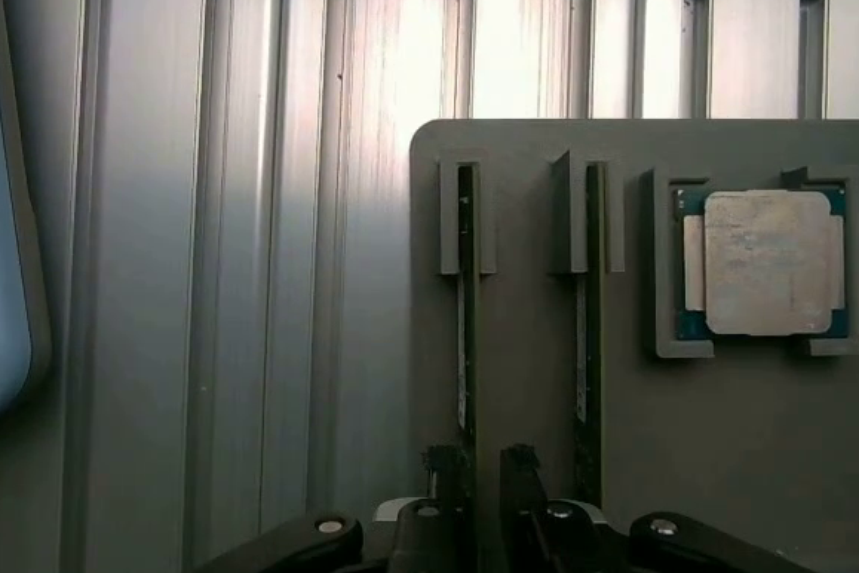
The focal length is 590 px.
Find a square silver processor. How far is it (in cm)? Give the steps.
Position in the image: (770, 238)
Edges: (769, 190), (769, 334)
Apparent span = 334 - 190 = 144 px
Actual span: about 4.3 cm
Depth = focal length * actual span / apparent span = 590 * 4.3 / 144 = 17.6 cm
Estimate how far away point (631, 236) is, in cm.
18.4
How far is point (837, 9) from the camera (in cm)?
19.8
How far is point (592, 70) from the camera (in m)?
0.20
